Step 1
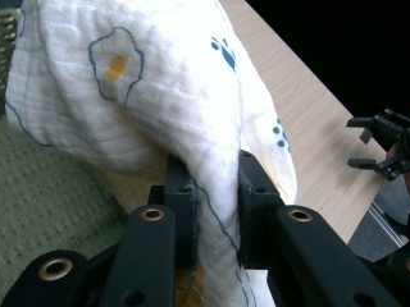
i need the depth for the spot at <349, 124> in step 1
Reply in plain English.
That's 54.9 centimeters.
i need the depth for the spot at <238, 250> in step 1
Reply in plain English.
About 8.7 centimeters from the camera.
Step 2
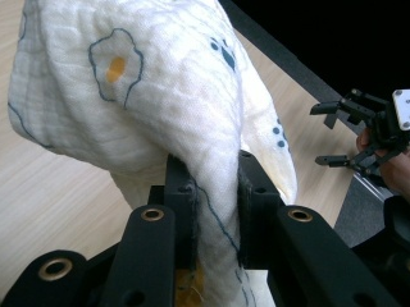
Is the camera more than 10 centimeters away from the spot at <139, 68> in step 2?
No.
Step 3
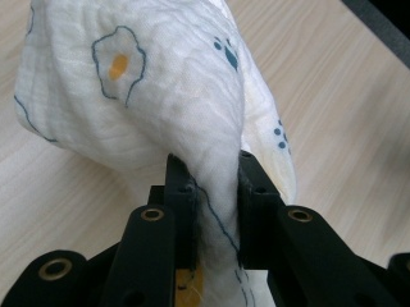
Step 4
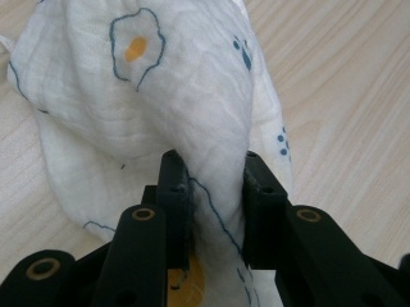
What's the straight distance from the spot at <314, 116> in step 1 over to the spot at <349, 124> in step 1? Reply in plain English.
6.6 centimeters or so.
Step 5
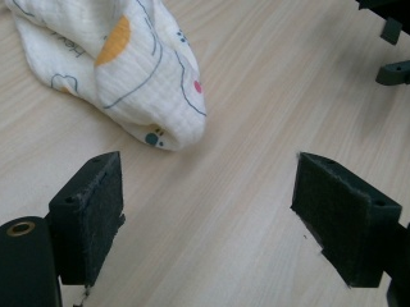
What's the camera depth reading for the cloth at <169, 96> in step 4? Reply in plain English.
Maybe 7.9 centimeters.
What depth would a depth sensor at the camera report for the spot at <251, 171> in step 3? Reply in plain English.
That's 8.8 centimeters.
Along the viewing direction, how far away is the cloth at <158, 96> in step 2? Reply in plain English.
Around 7.8 centimeters.
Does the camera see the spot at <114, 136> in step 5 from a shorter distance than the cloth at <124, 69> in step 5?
No.
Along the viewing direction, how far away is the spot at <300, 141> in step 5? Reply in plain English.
It's 24.4 centimeters away.
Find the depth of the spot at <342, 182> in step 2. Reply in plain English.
Close to 49.2 centimeters.
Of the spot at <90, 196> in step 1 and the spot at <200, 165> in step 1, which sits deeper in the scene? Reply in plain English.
The spot at <90, 196> in step 1 sits farther back.
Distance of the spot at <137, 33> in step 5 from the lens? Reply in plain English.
Approximately 15.3 centimeters.
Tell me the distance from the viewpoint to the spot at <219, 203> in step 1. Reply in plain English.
Roughly 8.4 centimeters from the viewpoint.
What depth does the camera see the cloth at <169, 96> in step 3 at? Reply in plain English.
7.8 centimeters from the camera.
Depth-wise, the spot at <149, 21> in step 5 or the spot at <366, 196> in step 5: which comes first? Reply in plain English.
The spot at <366, 196> in step 5.
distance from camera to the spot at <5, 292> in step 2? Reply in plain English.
Approximately 24.8 centimeters.
